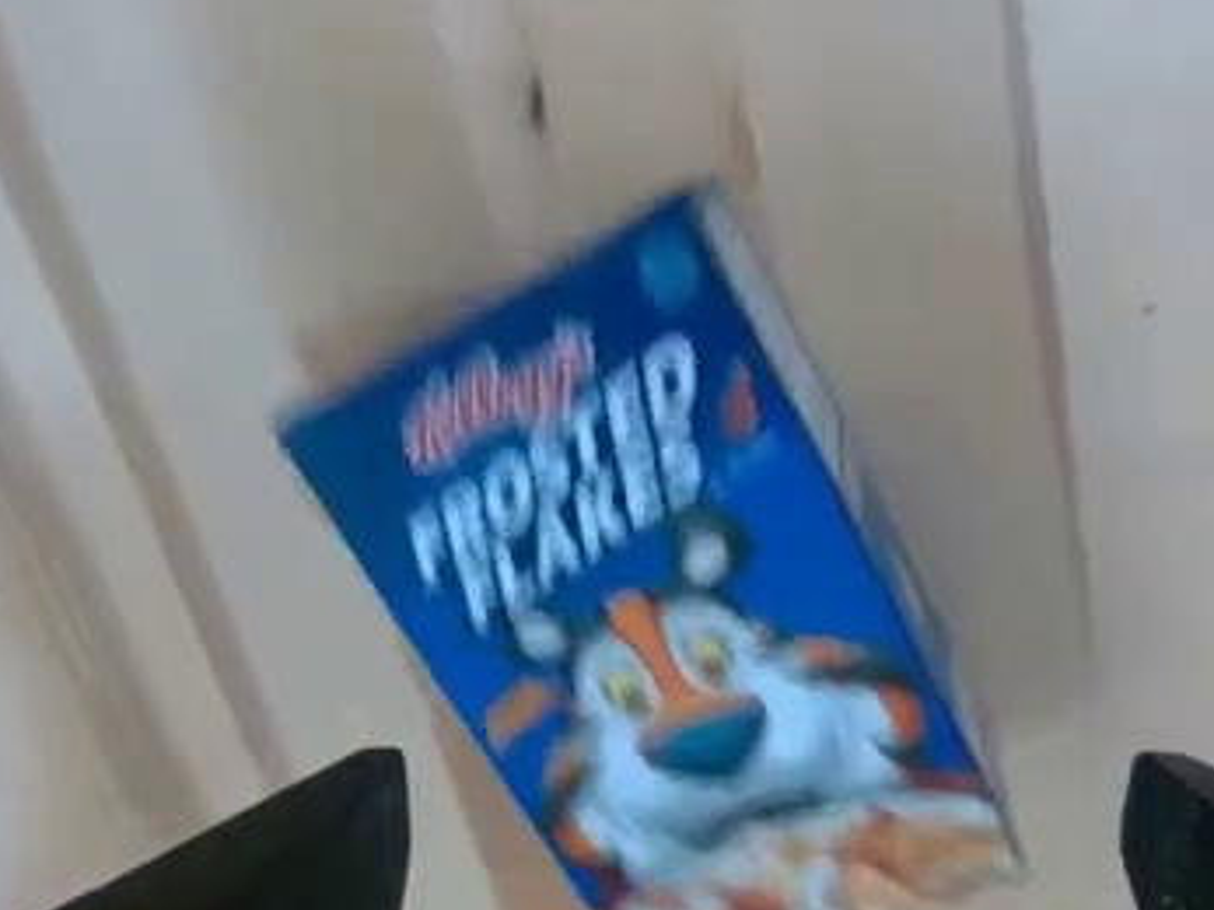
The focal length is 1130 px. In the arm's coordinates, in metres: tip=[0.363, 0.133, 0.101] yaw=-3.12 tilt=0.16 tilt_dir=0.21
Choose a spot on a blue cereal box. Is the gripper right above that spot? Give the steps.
Blue cereal box: at (662, 572)
Where the gripper would land: (800, 594)
Offset right in the picture ≈ -0.019 m
Offset up in the picture ≈ 0.003 m
Picture right, in the arm's axes = (cos(yaw), sin(yaw)) = (cos(-3.12), sin(-3.12)) = (-1.000, -0.022)
Picture up, in the arm's axes = (-sin(yaw), cos(yaw)) = (0.022, -1.000)
Move = offset right * picture right + offset up * picture up = -0.019 * (-1.000, -0.022) + 0.003 * (0.022, -1.000) = (0.019, -0.003) m
Target = tip + move = (0.363, 0.133) + (0.019, -0.003) = (0.382, 0.130) m
Distance to move = sqrt(0.019^2 + (-0.003)^2) = 0.019 m
Lined up (within 0.02 m)? 0.019 < 0.02, so yes
